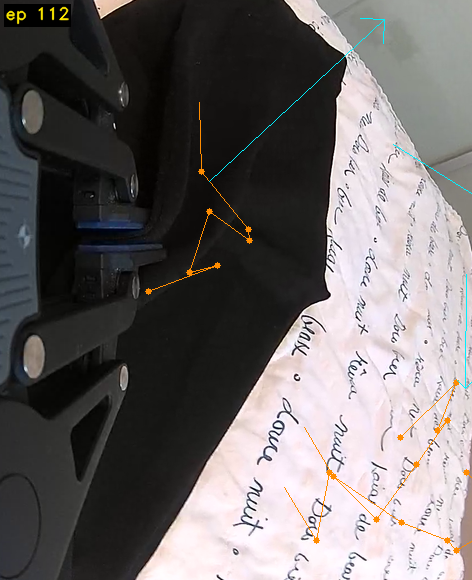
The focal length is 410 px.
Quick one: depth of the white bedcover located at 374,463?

Roughly 31 cm

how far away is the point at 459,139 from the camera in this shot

Roughly 84 cm

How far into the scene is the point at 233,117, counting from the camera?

Roughly 22 cm

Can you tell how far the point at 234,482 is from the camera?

Roughly 21 cm

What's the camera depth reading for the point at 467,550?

Roughly 94 cm

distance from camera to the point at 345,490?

Roughly 28 cm

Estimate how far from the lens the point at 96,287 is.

Roughly 9 cm

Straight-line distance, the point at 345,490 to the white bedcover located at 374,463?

Roughly 5 cm

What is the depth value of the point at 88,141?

Roughly 7 cm

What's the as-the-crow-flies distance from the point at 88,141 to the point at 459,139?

Roughly 101 cm

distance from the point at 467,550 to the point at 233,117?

Roughly 134 cm

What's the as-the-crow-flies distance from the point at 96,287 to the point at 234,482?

Roughly 16 cm

